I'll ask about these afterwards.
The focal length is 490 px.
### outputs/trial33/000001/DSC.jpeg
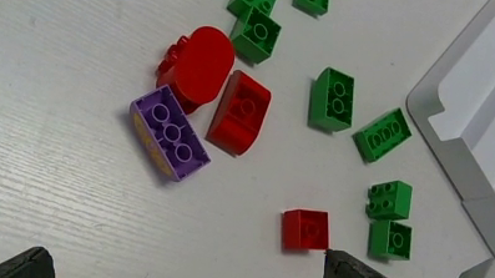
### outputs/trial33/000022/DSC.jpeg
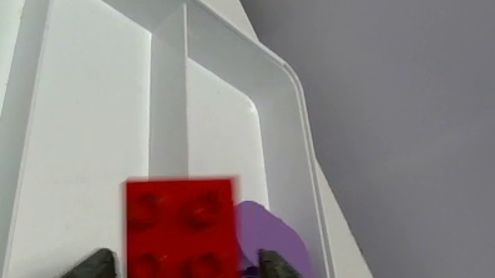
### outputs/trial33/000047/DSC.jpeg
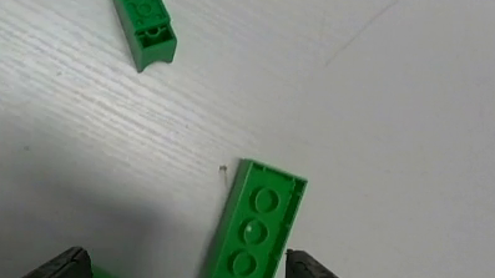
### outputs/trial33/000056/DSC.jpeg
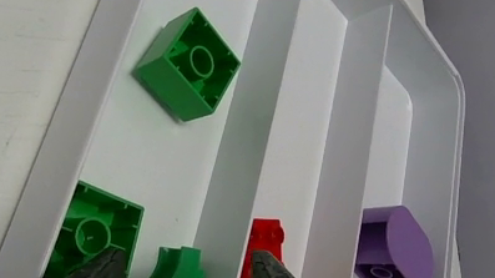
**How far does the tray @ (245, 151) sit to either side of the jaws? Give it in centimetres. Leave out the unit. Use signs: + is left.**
-2.3

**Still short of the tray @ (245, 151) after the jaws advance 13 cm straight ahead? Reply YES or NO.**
NO

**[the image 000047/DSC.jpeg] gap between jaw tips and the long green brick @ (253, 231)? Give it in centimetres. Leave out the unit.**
9.0

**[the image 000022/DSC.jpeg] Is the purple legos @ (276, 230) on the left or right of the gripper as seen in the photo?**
right

